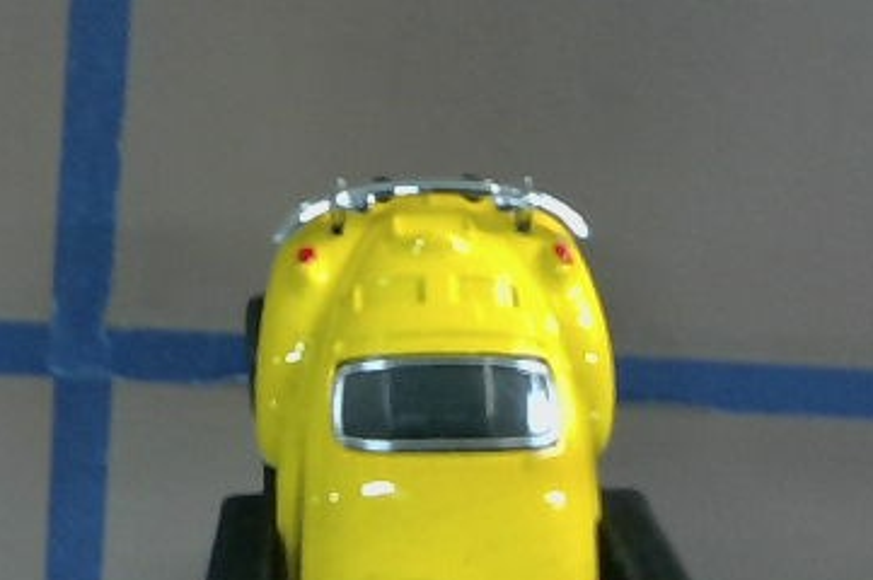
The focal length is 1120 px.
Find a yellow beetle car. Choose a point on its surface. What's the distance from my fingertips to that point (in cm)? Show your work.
Where the fingertips would meet: pixel (433, 564), depth ≈ 16.0 cm
Yellow beetle car: pixel (431, 346), depth ≈ 13.5 cm
Forward = object depth − fingertip depth = 13.5 − 16.0 = -2.5 cm
Right of the fingertips ≈ -0.2 cm
Down from the fingertips ≈ -3.6 cm
Total distance = √(forward² + right² + down²) = √((-2.5)² + (-0.2)² + (-3.6)²) = 4.4 cm
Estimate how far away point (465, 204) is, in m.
0.149
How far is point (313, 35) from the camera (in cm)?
18.9
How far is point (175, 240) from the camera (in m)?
0.193
